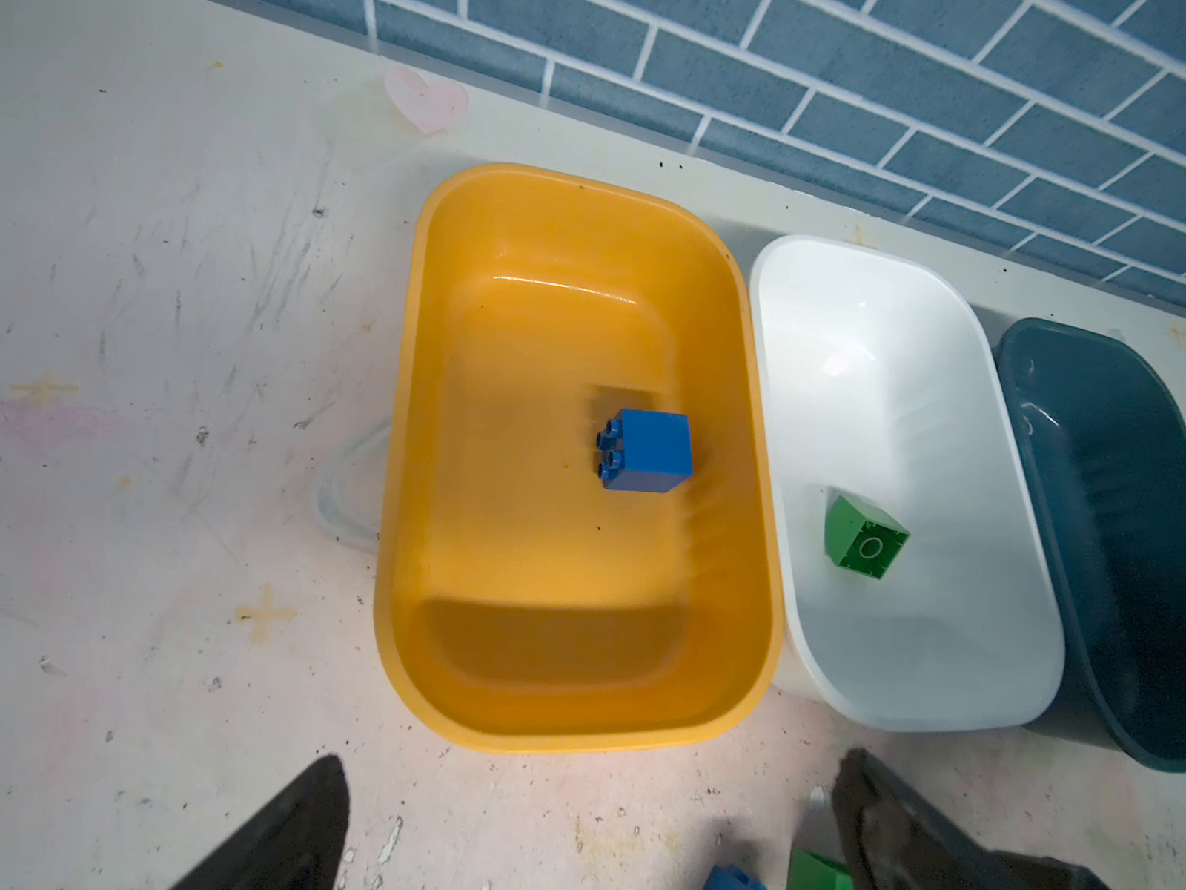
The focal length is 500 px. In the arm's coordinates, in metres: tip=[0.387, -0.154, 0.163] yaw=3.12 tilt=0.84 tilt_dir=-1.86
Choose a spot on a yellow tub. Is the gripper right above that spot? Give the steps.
Yellow tub: at (405, 463)
Going straight down, the gripper lands at: (510, 726)
Offset right in the picture ≈ -0.045 m
Offset up in the picture ≈ 0.087 m
Picture right, in the arm's axes = (cos(yaw), sin(yaw)) = (cos(3.12), sin(3.12)) = (-1.000, 0.022)
Picture up, in the arm's axes = (-sin(yaw), cos(yaw)) = (-0.022, -1.000)
Move = offset right × picture right + offset up × picture up = -0.045 × (-1.000, 0.022) + 0.087 × (-0.022, -1.000) = (0.043, -0.088) m
Goal = tip + move = (0.387, -0.154) + (0.043, -0.088) = (0.430, -0.242) m
Distance to move = √(0.043² + (-0.088)²) = 0.098 m
Lined up (within 0.02 m)? 0.098 ≥ 0.02, so no
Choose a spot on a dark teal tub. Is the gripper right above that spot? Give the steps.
Dark teal tub: at (1127, 540)
Going straight down, the gripper lands at: (510, 726)
Offset right in the picture ≈ 0.417 m
Offset up in the picture ≈ 0.093 m
Picture right, in the arm's axes = (cos(yaw), sin(yaw)) = (cos(3.12), sin(3.12)) = (-1.000, 0.022)
Picture up, in the arm's axes = (-sin(yaw), cos(yaw)) = (-0.022, -1.000)
Move = offset right × picture right + offset up × picture up = 0.417 × (-1.000, 0.022) + 0.093 × (-0.022, -1.000) = (-0.419, -0.084) m
Goal = tip + move = (0.387, -0.154) + (-0.419, -0.084) = (-0.032, -0.238) m
Distance to move = √((-0.419)² + (-0.084)²) = 0.427 m
Lined up (within 0.02 m)? 0.427 ≥ 0.02, so no
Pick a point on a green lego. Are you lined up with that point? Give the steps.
Green lego: at (863, 540)
Going straight down, the gripper lands at: (510, 726)
Offset right in the picture ≈ 0.204 m
Offset up in the picture ≈ 0.081 m
Picture right, in the arm's axes = (cos(yaw), sin(yaw)) = (cos(3.12), sin(3.12)) = (-1.000, 0.022)
Picture up, in the arm's axes = (-sin(yaw), cos(yaw)) = (-0.022, -1.000)
Move = offset right × picture right + offset up × picture up = 0.204 × (-1.000, 0.022) + 0.081 × (-0.022, -1.000) = (-0.206, -0.077) m
Goal = tip + move = (0.387, -0.154) + (-0.206, -0.077) = (0.181, -0.231) m
Distance to move = √((-0.206)² + (-0.077)²) = 0.220 m
Lined up (within 0.02 m)? 0.220 ≥ 0.02, so no
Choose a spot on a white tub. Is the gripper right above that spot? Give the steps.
White tub: at (898, 384)
Going straight down, the gripper lands at: (510, 726)
Offset right in the picture ≈ 0.263 m
Offset up in the picture ≈ 0.189 m
Picture right, in the arm's axes = (cos(yaw), sin(yaw)) = (cos(3.12), sin(3.12)) = (-1.000, 0.022)
Picture up, in the arm's axes = (-sin(yaw), cos(yaw)) = (-0.022, -1.000)
Move = offset right × picture right + offset up × picture up = 0.263 × (-1.000, 0.022) + 0.189 × (-0.022, -1.000) = (-0.267, -0.183) m
Goal = tip + move = (0.387, -0.154) + (-0.267, -0.183) = (0.120, -0.337) m
Distance to move = √((-0.267)² + (-0.183)²) = 0.324 m
Lined up (within 0.02 m)? 0.324 ≥ 0.02, so no
